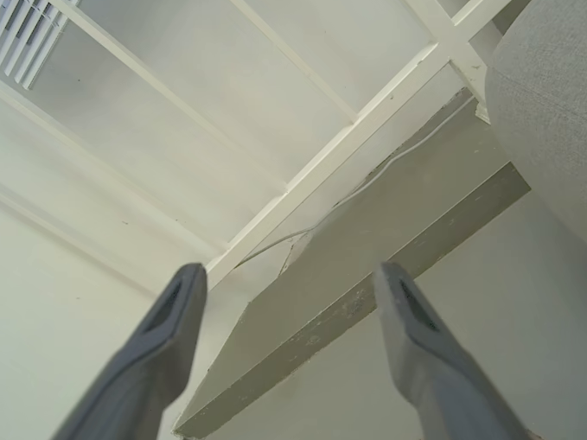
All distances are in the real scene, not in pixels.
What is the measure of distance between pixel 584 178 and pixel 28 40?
92.3cm

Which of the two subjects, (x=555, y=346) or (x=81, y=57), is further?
(x=81, y=57)

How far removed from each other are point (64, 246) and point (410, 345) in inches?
38.67

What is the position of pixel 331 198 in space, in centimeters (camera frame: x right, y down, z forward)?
(9.7, -5.3, 108.3)

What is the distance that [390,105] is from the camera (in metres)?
0.78

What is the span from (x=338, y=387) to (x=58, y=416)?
1.998ft

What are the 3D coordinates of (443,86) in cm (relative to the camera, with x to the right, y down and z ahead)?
(33.3, -29.6, 96.7)

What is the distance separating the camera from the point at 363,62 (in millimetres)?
985

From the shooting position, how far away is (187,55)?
0.96 meters

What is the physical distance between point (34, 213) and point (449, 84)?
944 millimetres

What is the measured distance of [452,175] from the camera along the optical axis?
789mm

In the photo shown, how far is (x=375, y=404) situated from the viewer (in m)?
0.69

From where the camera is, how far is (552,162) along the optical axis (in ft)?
1.17

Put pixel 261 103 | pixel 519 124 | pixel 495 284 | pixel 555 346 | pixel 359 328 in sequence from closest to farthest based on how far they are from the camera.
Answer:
1. pixel 519 124
2. pixel 555 346
3. pixel 495 284
4. pixel 359 328
5. pixel 261 103

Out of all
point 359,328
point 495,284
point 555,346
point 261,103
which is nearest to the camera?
point 555,346

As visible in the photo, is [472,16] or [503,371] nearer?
[503,371]

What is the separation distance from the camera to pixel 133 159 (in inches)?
39.84

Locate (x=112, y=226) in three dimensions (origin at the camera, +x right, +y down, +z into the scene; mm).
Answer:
(-422, 15, 970)

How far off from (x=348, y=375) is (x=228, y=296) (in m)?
0.43

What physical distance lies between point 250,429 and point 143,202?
0.58m

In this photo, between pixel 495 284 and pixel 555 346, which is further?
pixel 495 284

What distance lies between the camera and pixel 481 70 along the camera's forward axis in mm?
762

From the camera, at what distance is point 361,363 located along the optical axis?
0.77 m
